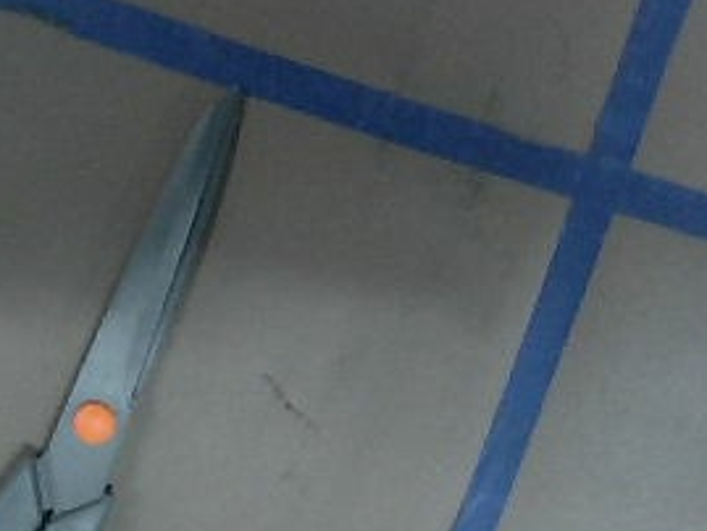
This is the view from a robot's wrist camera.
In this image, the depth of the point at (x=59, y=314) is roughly 10.9in.
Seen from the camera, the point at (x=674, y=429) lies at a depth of 11.4in.
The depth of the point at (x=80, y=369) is 10.9in.
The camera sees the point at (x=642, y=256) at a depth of 11.1in.
